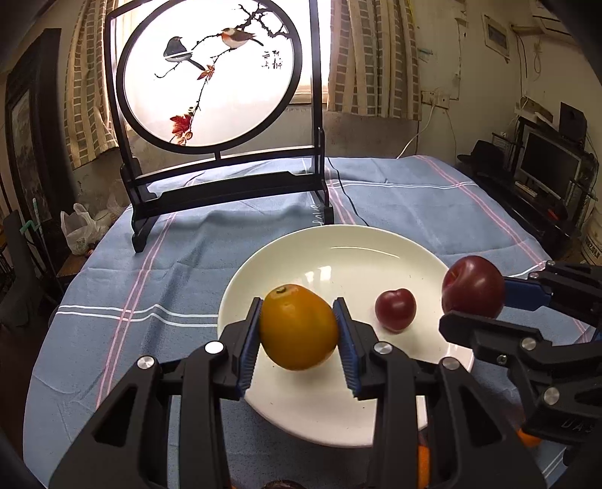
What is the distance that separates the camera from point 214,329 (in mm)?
224

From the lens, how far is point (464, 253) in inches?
11.68

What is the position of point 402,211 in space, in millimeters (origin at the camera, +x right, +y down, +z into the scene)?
(192, -66, 390)

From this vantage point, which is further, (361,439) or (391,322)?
(391,322)

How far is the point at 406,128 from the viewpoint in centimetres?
94.2

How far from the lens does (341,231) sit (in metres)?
0.296

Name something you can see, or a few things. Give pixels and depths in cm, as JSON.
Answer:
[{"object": "framed bird screen", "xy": [211, 75], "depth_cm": 25.9}, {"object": "orange fruit", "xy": [299, 327], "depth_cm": 9.1}, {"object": "small red plum", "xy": [396, 310], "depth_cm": 19.0}, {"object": "white plate", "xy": [339, 245], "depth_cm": 29.2}, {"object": "blue cloth", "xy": [414, 196], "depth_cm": 43.6}]

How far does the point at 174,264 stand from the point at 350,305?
0.233 m

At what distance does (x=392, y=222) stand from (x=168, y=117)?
0.405m

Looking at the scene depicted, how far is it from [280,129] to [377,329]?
0.975m

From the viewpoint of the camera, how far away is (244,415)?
0.501 ft

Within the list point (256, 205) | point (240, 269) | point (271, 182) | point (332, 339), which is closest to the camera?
point (332, 339)

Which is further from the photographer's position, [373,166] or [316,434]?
[373,166]

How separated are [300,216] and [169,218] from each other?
25.4 centimetres

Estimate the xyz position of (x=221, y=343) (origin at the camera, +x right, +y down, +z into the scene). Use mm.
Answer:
(-29, 36, 78)

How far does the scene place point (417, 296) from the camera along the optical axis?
0.235 m

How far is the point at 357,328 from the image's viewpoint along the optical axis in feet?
0.301

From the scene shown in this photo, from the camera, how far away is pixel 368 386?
6.3cm
